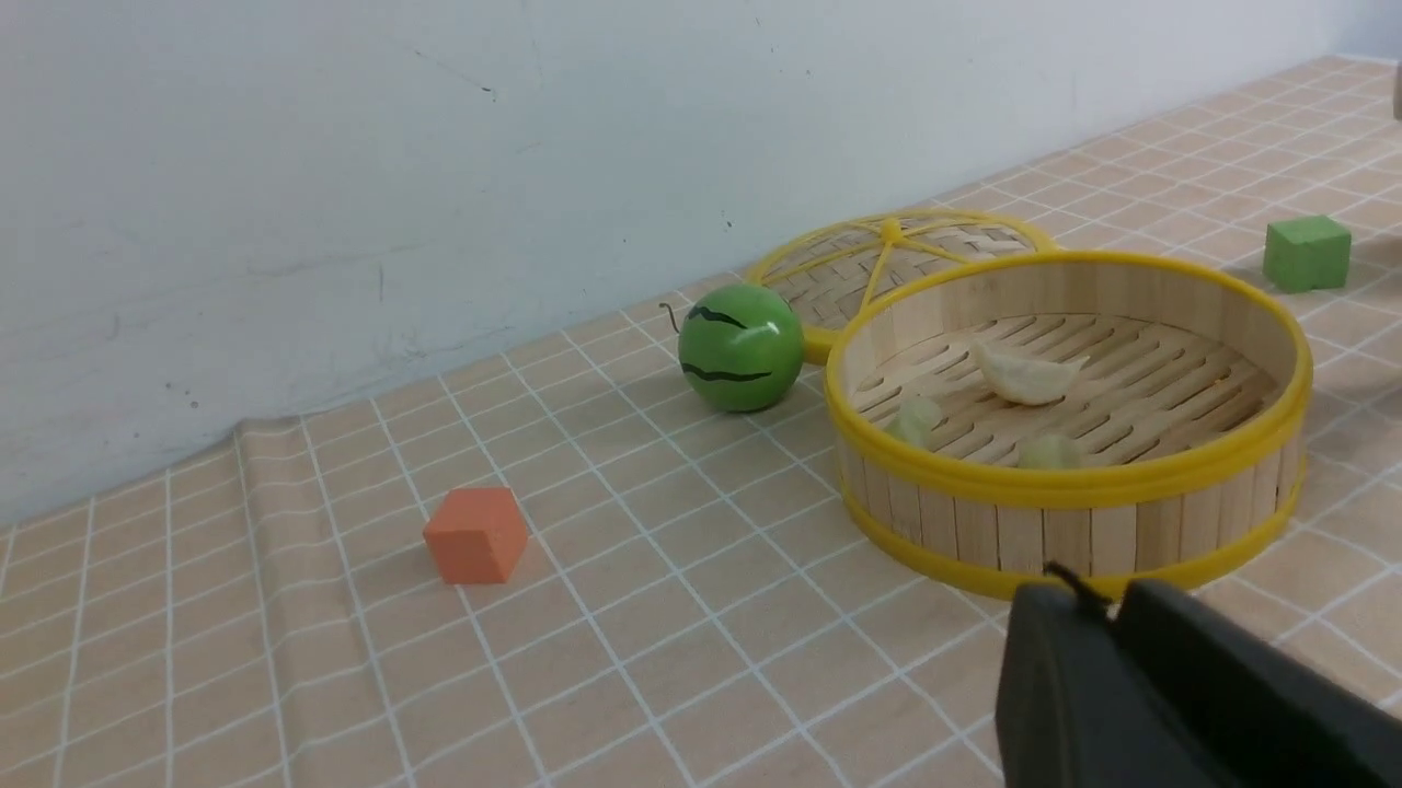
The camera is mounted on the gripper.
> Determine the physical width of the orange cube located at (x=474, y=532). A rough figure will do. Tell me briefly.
Approximately 2 inches.
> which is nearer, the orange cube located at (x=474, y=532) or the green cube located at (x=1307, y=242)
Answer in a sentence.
The orange cube is closest.
